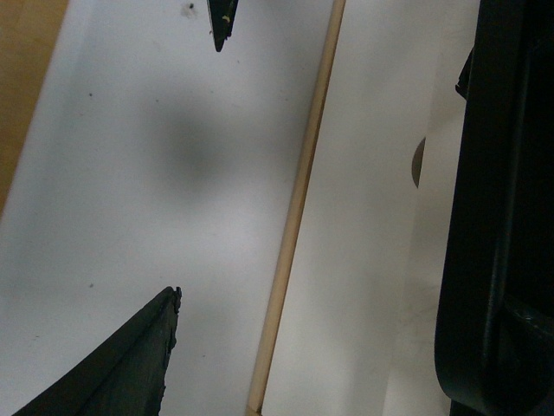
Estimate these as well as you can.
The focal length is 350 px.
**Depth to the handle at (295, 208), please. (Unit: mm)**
From the viewpoint of this photo, the handle at (295, 208) is 261mm away.

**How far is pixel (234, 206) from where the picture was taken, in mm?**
Pixel (234, 206) appears at a camera distance of 234mm.

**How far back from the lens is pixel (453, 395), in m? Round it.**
In camera coordinates, pixel (453, 395) has a depth of 0.08m.

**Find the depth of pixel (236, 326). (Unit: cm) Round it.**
The estimated depth of pixel (236, 326) from the camera is 23cm.

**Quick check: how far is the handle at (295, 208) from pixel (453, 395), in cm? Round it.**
The straight-line distance between the handle at (295, 208) and pixel (453, 395) is 19cm.

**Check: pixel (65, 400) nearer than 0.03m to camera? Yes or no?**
No.

